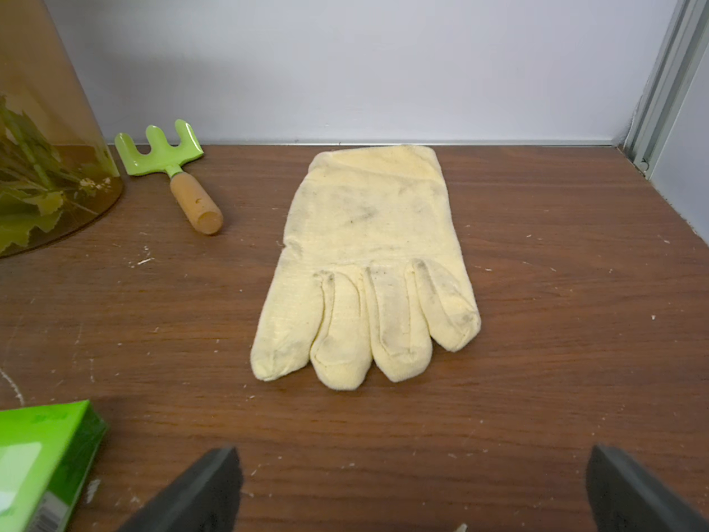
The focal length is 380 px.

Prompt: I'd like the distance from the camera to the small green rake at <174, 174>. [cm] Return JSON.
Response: {"value_cm": 39.6}

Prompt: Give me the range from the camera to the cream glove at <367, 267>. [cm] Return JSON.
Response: {"value_cm": 27.2}

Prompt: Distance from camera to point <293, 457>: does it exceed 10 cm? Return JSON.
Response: {"value": true}

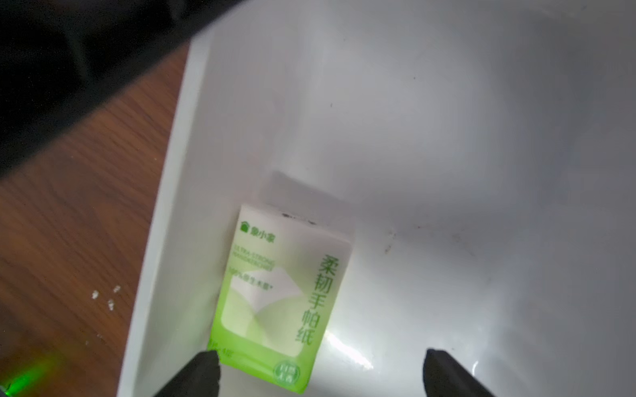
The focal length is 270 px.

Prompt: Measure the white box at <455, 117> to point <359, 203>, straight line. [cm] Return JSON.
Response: {"value_cm": 6.0}

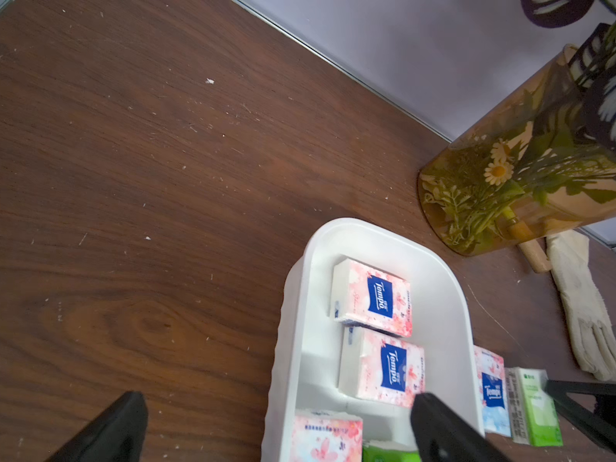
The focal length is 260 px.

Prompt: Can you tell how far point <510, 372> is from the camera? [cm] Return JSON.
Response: {"value_cm": 31.5}

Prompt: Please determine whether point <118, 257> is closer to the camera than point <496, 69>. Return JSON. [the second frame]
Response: {"value": false}

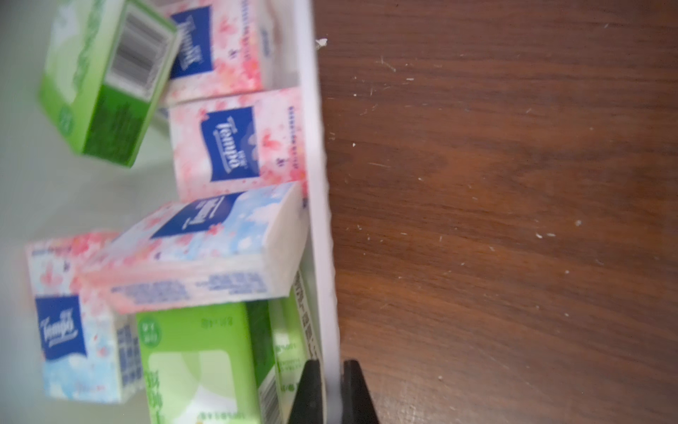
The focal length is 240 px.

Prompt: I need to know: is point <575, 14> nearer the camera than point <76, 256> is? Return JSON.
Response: {"value": false}

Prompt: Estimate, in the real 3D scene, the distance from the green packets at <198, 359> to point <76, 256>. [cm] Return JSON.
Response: {"value_cm": 6.8}

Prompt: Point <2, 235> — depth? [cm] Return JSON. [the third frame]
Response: {"value_cm": 15.3}

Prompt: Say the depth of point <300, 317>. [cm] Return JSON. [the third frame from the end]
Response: {"value_cm": 11.9}

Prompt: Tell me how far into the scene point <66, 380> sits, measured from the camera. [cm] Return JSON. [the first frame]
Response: {"value_cm": 24.7}

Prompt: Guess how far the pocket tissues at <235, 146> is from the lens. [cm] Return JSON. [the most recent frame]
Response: {"value_cm": 10.2}

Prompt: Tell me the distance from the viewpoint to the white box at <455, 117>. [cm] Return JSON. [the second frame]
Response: {"value_cm": 13.6}

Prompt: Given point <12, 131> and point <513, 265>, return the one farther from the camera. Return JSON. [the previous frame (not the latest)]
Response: {"value": "point <513, 265>"}

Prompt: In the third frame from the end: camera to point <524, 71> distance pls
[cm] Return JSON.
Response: {"value_cm": 13.2}

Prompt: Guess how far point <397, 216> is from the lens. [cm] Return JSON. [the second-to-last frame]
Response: {"value_cm": 34.8}

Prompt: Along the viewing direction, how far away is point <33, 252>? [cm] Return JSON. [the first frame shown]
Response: {"value_cm": 34.6}

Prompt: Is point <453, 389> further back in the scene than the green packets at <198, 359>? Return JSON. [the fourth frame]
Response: {"value": true}

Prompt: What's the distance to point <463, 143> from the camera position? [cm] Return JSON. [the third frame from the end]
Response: {"value_cm": 13.7}

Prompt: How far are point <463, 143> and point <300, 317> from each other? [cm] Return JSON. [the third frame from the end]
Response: {"value_cm": 11.0}

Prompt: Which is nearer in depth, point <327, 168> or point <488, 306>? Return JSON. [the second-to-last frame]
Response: {"value": "point <327, 168>"}

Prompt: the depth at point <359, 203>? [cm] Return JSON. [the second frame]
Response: {"value_cm": 14.1}

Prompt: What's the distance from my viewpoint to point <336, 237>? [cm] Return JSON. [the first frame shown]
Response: {"value_cm": 30.7}

